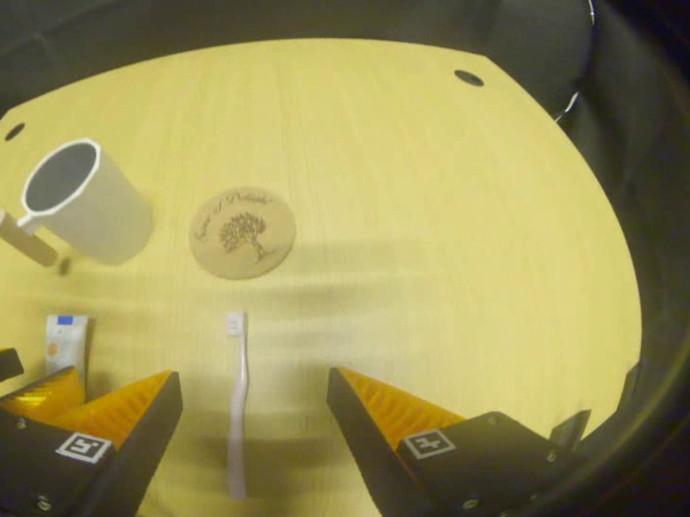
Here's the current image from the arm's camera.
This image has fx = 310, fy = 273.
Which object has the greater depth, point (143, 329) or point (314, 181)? Point (314, 181).
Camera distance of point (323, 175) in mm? 265 mm.
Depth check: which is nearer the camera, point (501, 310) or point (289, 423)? Point (289, 423).
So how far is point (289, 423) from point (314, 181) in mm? 216 mm.
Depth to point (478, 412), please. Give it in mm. 199 mm.
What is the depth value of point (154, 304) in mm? 203 mm.
